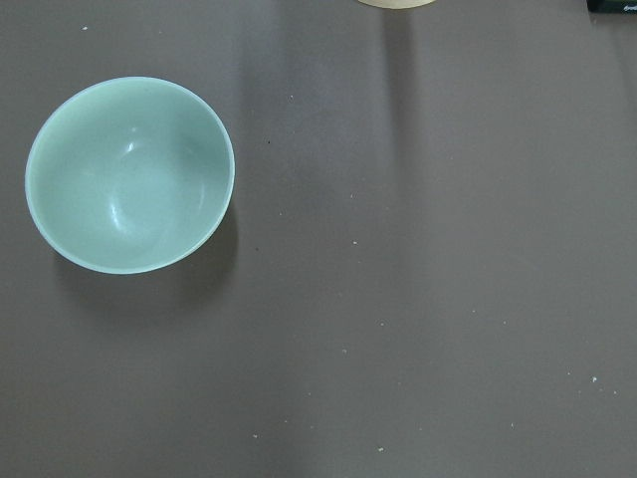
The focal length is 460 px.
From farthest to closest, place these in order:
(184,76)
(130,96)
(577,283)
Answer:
(184,76) > (577,283) > (130,96)

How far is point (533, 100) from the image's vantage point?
0.384m

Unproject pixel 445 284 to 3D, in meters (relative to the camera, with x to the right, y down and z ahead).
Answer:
(0.096, 0.036, 0.350)

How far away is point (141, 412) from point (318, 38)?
12.73 inches

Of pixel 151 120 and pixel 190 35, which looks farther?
pixel 190 35

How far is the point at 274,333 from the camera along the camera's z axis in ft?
1.110

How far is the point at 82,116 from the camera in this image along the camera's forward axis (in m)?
0.321

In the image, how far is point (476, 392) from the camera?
13.20 inches

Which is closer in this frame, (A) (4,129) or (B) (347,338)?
(B) (347,338)

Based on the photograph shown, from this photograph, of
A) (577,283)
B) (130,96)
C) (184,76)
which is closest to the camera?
(130,96)

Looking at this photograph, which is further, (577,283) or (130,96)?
(577,283)

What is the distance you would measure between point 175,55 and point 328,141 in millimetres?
147

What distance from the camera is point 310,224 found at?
0.356m

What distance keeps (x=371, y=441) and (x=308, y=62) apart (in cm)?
30.0

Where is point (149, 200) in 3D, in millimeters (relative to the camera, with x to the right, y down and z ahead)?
(-131, -28, 354)

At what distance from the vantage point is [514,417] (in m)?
0.333

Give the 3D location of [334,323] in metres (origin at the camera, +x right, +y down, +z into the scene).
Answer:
(0.011, 0.064, 0.341)

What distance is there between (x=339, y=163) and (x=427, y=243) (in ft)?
0.305

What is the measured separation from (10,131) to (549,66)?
44.7cm

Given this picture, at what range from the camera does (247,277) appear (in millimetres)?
346

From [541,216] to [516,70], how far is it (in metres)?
0.128

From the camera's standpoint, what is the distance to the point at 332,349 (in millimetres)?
337

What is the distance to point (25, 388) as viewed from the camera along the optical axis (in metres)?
0.324
